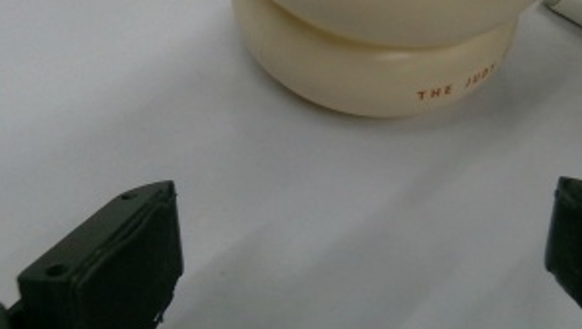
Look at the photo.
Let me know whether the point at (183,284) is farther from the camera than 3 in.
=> yep
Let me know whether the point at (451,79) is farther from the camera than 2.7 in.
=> yep
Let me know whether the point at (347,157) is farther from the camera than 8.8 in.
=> nope
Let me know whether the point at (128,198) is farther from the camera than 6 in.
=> nope
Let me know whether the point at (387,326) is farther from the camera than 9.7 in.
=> nope
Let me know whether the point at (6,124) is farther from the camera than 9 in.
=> nope
